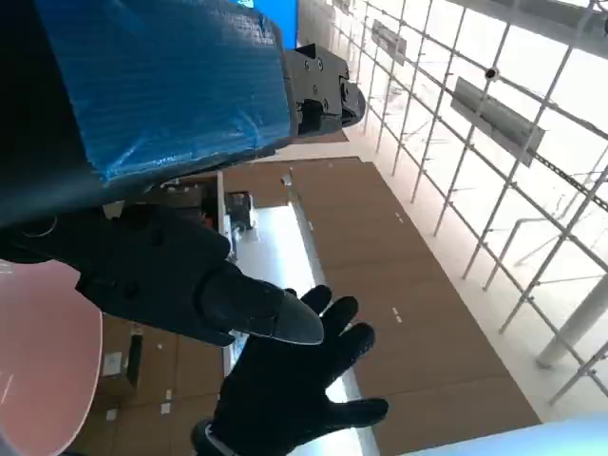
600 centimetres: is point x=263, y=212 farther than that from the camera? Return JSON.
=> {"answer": false}
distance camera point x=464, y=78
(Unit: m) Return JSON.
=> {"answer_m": 3.71}
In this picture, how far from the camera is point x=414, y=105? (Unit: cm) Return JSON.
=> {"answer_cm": 441}
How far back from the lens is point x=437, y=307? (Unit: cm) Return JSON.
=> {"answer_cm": 276}
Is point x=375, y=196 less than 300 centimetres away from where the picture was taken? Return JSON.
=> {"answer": false}
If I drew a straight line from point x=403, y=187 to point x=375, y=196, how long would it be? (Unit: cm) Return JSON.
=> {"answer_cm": 57}
